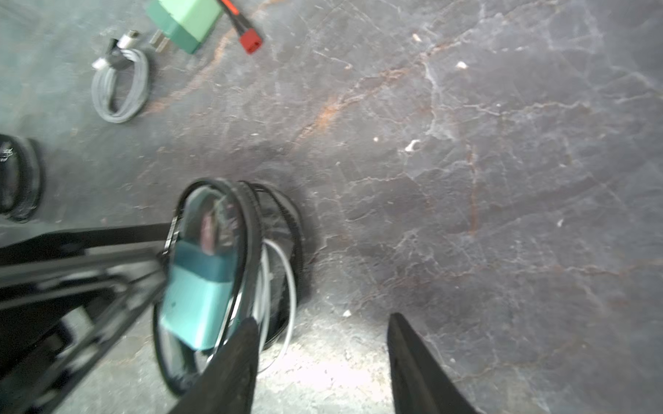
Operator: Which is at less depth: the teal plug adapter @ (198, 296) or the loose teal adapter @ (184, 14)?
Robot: the teal plug adapter
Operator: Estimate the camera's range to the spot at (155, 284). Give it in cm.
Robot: 9.7 cm
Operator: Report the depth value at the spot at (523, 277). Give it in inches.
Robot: 4.7 in
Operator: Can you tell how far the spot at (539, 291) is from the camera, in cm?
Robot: 11.7 cm
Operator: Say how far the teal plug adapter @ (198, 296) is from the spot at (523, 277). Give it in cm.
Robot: 15.0 cm
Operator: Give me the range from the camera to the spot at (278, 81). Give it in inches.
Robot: 6.7 in
